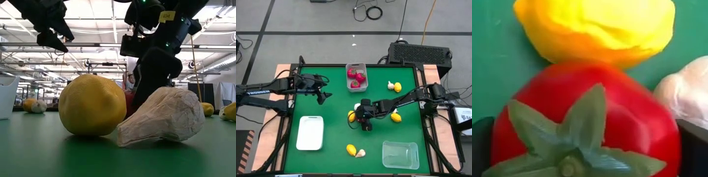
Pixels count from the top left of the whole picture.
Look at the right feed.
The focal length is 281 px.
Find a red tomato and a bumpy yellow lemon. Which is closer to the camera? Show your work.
Red tomato: pixel (583, 154), depth: about 7.5 cm
Bumpy yellow lemon: pixel (597, 8), depth: about 10.6 cm
Compare the depths: 7.5 < 10.6
Closer to the camera: red tomato
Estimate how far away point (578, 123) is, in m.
0.08
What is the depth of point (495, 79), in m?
0.14
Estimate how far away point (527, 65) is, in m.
0.14
